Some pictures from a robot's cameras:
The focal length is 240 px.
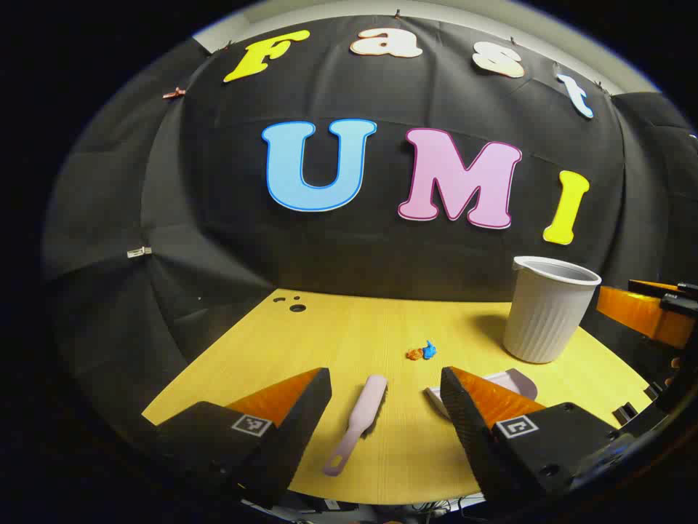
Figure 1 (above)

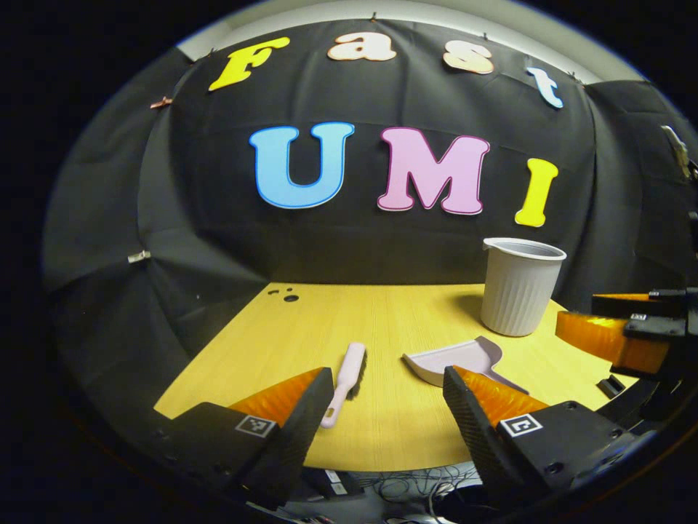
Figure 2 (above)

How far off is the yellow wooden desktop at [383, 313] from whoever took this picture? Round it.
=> 68 centimeters
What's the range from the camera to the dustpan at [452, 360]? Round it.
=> 44 centimeters
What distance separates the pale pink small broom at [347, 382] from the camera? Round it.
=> 35 centimeters
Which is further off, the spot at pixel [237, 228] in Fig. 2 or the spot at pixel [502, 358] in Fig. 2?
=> the spot at pixel [237, 228] in Fig. 2
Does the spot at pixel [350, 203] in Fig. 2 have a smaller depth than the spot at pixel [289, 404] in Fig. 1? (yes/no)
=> no
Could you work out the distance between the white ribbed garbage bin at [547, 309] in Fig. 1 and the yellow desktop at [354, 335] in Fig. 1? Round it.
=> 46 centimeters
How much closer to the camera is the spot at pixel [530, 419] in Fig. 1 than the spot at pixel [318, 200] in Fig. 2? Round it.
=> 65 centimeters
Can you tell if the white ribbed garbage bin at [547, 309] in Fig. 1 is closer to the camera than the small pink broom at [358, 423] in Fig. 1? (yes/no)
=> no
